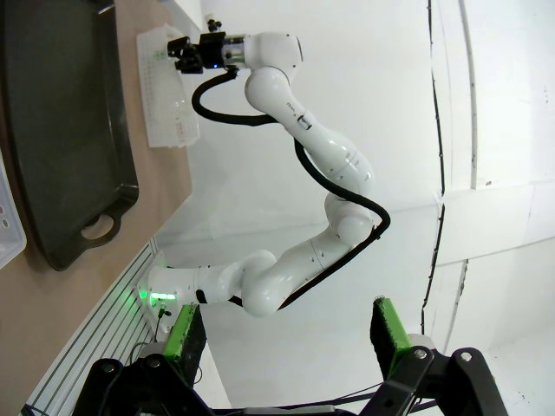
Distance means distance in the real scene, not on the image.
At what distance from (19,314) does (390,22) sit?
1.72 m

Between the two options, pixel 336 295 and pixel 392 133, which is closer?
pixel 392 133

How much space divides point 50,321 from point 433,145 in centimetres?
170.7

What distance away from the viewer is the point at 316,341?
6.294 ft

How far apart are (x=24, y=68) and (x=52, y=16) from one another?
0.351 feet

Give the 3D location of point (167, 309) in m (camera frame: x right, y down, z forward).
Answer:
(-0.338, 0.302, 0.903)

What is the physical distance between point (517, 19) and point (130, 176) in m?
2.18

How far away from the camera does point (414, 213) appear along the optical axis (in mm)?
1631

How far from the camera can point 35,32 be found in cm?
26.5

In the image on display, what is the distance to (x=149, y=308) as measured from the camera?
2.858ft

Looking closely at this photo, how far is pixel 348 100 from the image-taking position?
1.45 meters

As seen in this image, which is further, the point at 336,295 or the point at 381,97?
the point at 336,295

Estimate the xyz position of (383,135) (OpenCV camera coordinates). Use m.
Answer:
(0.540, -0.388, 1.504)

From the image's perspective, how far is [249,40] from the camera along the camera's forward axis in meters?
0.62

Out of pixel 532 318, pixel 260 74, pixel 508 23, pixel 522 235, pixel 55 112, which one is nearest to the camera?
pixel 55 112

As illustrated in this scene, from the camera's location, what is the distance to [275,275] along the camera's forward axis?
0.85 m

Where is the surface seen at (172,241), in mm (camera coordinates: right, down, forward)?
(-619, 172, 1781)

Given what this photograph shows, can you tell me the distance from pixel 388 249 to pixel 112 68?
63.65 inches

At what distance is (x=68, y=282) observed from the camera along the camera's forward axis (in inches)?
13.23

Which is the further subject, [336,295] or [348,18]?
[336,295]

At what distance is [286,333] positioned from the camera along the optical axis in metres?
1.89

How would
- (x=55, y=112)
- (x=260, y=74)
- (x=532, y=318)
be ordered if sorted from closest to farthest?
(x=55, y=112)
(x=260, y=74)
(x=532, y=318)

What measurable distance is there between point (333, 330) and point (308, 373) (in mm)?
441
